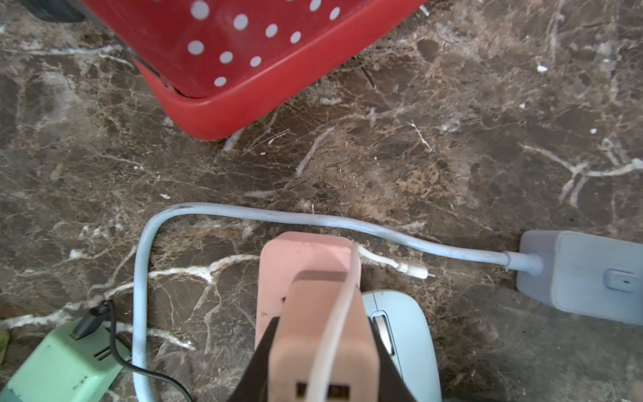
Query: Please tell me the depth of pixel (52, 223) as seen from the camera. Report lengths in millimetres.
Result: Around 153 millimetres.
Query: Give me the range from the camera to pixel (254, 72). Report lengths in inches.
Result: Around 4.8 inches.
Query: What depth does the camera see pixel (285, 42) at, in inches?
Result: Around 4.6 inches.
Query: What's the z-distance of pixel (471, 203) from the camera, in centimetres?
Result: Around 16.2 centimetres.
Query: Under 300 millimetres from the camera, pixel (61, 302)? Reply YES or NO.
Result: YES.
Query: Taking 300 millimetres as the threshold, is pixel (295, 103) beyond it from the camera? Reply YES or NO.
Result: NO.
